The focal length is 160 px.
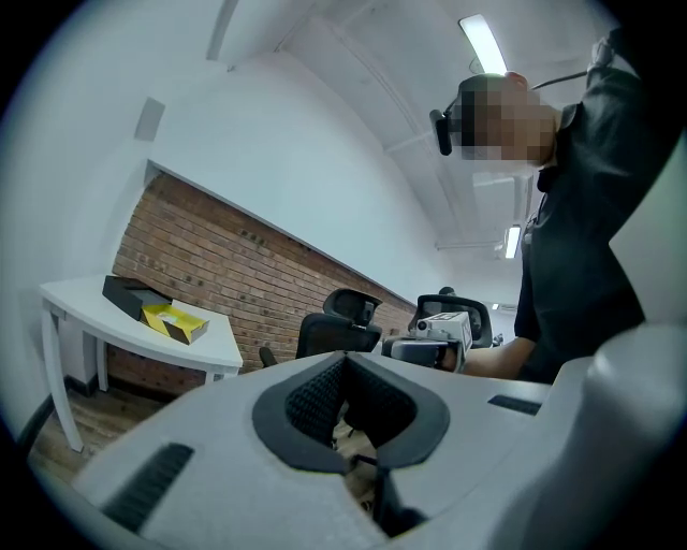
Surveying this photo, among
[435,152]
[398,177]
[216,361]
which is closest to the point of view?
[216,361]

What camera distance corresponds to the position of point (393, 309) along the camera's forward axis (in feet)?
7.683

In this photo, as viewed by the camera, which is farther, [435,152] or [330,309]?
[435,152]

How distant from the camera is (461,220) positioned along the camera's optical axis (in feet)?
8.663

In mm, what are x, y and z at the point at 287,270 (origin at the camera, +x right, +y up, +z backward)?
(-447, 21, -1243)

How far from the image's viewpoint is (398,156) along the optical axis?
195.4cm

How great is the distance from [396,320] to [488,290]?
3016 millimetres

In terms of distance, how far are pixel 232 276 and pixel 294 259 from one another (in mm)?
491

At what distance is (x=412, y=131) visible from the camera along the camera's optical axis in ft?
5.041

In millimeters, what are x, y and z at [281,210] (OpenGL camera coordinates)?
(-429, 436, -1045)

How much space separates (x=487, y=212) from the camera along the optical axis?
1887 mm

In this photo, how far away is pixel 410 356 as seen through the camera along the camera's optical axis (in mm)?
191

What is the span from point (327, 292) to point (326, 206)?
0.775 m

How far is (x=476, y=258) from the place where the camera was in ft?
11.252

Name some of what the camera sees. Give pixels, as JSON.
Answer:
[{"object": "black box", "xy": [134, 293]}, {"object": "open yellow box", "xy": [177, 321]}]

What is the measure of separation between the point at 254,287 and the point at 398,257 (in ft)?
5.798

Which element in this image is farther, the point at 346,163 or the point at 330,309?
the point at 346,163

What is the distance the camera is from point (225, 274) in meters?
0.939
